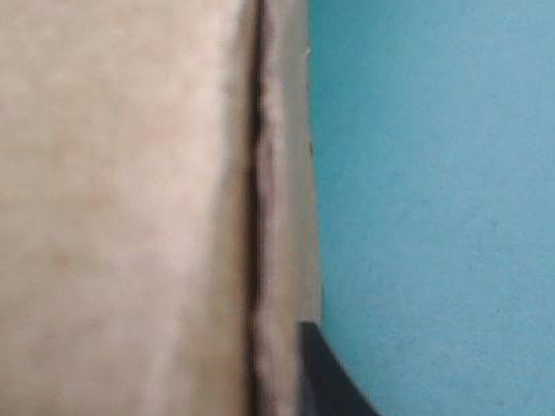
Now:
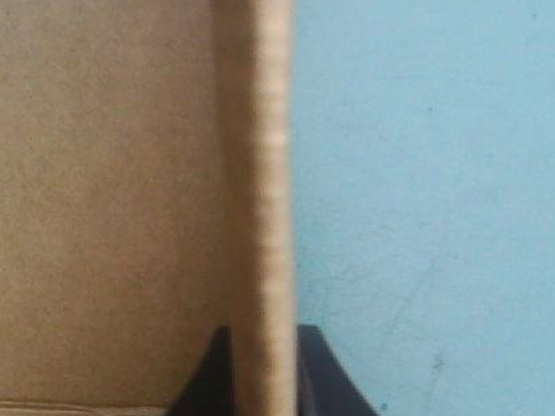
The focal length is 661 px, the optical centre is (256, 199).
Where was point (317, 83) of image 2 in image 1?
[529, 164]
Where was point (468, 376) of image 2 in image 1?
out of view
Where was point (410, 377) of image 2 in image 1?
out of view
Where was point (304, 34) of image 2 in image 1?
[499, 90]
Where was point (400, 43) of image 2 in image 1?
out of view
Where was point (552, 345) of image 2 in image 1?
out of view
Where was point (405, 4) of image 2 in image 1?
out of view
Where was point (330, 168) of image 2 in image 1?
out of view
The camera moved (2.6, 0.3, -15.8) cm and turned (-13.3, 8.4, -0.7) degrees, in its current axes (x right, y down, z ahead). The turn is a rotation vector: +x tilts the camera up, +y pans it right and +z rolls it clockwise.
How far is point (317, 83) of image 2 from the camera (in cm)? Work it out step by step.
In image 1: (529, 164)
Lens distortion: small
Without the rotation = (529, 164) rotated by (13.3, -8.4, 0.7) degrees = (430, 14)
Disparity in x = 430 - 317 = 113 px
Pixels from centre = 430 - 256 = 174 px
Depth = (focal length · move right - pixels from centre · move ahead) / disparity = (661 · 2.6 - 174 · (-15.8)) / 113 = (1718.6 - (-2749.2)) / 113 = 4467.8 / 113 = 39.5 cm
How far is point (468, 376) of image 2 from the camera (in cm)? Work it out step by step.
In image 1: out of view, so can't triangulate
Estimated depth ≈ 36.6 cm
